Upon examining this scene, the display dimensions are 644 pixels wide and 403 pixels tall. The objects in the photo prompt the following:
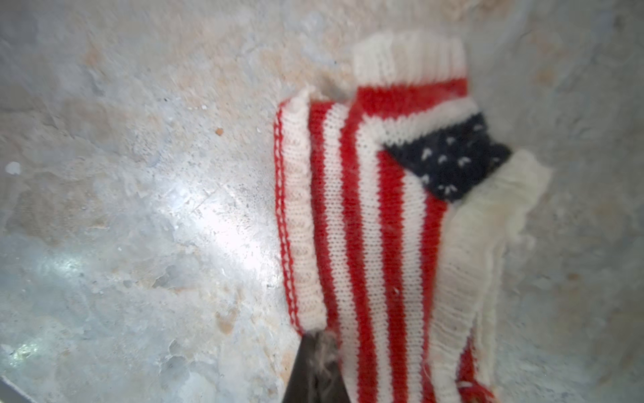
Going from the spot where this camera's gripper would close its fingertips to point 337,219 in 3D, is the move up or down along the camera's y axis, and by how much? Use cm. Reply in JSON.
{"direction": "up", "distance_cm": 4.9}

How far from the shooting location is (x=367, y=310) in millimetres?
104

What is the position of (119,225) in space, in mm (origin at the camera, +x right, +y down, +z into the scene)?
(-102, 4, 121)

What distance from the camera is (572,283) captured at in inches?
4.10

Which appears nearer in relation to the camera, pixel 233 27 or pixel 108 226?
pixel 233 27

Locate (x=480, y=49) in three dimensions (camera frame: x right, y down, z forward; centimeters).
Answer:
(6.9, -6.3, 9.1)

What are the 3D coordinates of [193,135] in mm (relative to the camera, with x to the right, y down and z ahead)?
(-56, -36, 108)

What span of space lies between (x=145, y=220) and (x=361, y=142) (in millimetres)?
115

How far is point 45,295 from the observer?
0.439ft

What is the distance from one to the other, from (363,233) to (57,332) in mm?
191

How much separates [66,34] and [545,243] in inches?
9.34

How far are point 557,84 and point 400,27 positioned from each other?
66mm

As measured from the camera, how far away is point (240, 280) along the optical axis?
12.0 cm

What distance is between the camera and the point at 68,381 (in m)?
0.144

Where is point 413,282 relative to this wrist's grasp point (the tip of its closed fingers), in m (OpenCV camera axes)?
(0.047, -0.023, 0.007)

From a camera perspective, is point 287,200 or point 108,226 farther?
point 108,226

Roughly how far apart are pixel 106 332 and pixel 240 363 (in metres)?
0.083

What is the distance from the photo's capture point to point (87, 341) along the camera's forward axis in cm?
13.7

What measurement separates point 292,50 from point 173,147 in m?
0.070

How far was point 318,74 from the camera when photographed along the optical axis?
98 millimetres

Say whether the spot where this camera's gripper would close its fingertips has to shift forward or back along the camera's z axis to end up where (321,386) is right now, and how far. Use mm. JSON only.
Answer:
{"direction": "back", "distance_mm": 26}

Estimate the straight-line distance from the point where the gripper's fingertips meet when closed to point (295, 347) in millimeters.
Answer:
34

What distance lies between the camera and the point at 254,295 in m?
0.121

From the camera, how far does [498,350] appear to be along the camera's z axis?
0.372 feet
